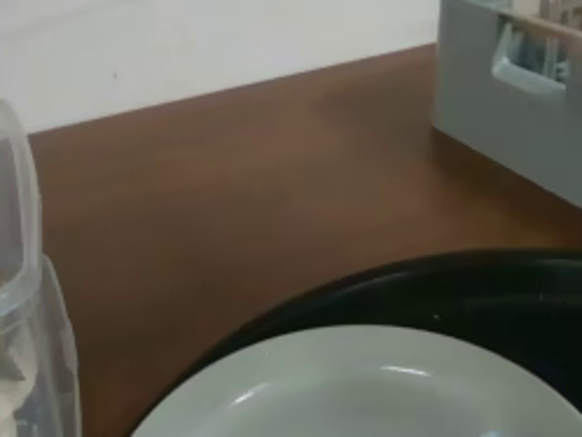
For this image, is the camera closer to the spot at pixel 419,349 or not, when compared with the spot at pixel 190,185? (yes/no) yes
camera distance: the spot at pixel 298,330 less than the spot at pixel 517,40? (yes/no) yes
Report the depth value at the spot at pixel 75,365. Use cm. approx. 37.6 cm
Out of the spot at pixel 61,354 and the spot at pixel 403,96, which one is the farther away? the spot at pixel 403,96
